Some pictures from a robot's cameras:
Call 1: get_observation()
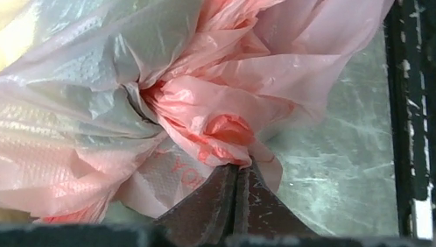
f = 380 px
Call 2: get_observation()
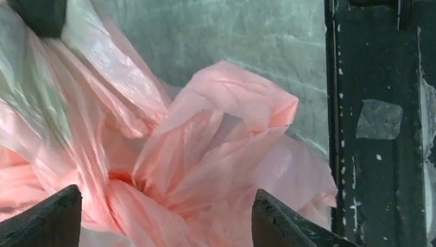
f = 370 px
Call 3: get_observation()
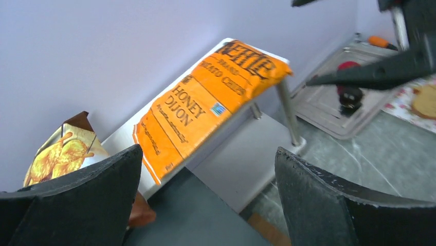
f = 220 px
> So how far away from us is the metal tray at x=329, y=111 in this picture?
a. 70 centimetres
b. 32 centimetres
a. 70 centimetres
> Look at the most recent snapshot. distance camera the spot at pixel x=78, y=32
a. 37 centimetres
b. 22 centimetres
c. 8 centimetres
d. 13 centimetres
a. 37 centimetres
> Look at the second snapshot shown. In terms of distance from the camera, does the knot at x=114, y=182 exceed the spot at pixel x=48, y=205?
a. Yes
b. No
a. Yes
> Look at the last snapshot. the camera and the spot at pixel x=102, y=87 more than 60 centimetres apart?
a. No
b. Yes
a. No
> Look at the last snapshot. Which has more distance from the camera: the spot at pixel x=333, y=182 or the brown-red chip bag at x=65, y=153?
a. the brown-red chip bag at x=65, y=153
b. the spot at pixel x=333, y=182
a. the brown-red chip bag at x=65, y=153
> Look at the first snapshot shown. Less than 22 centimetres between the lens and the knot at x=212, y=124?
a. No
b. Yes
b. Yes
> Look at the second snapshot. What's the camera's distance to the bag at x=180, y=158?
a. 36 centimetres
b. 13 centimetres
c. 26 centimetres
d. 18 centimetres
d. 18 centimetres
